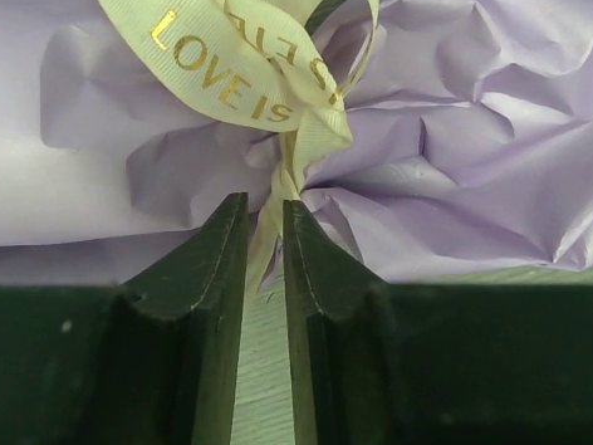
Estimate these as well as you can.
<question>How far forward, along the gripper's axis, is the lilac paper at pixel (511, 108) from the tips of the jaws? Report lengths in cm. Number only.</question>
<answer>3.0</answer>
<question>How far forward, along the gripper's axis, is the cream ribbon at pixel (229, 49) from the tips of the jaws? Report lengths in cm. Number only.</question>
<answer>2.5</answer>
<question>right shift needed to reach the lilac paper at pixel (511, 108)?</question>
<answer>Yes</answer>
